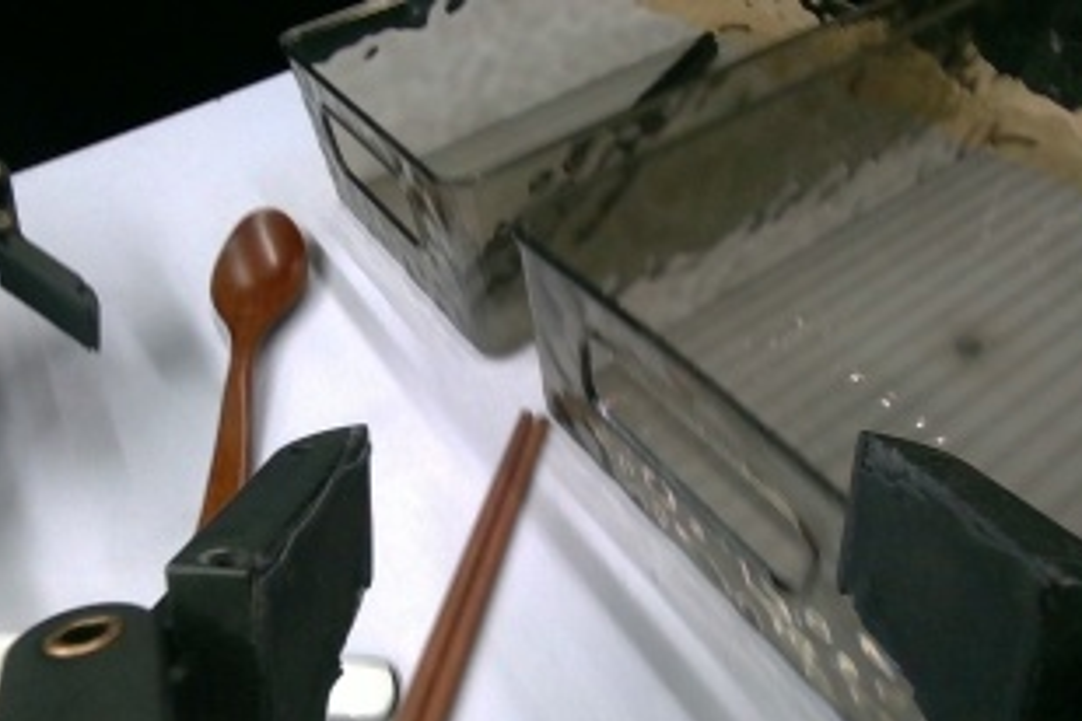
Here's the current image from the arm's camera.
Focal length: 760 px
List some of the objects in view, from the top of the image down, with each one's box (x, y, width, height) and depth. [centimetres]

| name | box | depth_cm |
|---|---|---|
| transparent gray plastic basket | [284, 0, 535, 354] | 38.0 |
| brown wooden spoon | [200, 206, 108, 319] | 31.2 |

